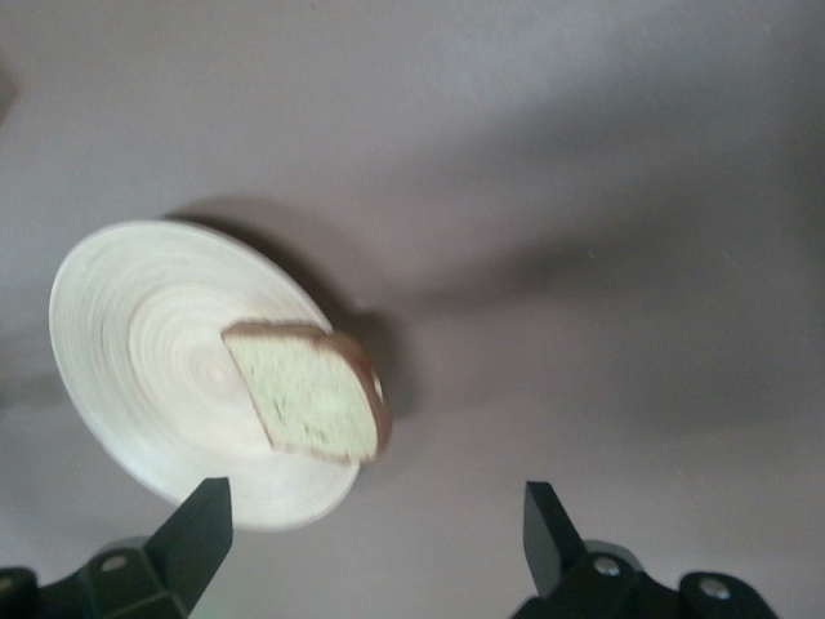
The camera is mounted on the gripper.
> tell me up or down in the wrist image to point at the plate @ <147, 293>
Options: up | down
up
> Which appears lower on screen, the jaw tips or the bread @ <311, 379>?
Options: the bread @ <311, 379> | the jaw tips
the jaw tips
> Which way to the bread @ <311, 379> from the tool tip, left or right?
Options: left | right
left
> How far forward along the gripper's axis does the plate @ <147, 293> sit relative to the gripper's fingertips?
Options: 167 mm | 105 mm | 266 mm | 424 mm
266 mm
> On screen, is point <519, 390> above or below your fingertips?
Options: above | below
above
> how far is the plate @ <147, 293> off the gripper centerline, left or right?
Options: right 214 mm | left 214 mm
left 214 mm
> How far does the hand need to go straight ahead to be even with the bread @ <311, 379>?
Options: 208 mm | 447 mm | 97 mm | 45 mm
208 mm
